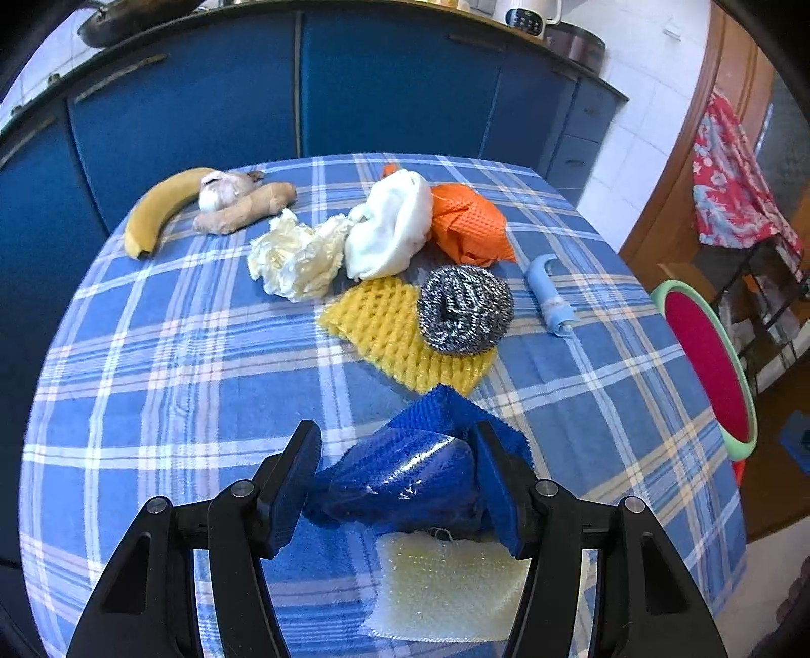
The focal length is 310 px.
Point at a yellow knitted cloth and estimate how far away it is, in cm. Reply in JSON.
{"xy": [375, 314], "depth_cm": 16.4}
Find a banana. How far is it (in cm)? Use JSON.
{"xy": [178, 190], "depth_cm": 22.5}
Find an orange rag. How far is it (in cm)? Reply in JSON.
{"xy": [468, 227], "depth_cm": 17.0}
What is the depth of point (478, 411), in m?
0.115
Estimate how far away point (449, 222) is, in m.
0.171
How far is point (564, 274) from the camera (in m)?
0.227
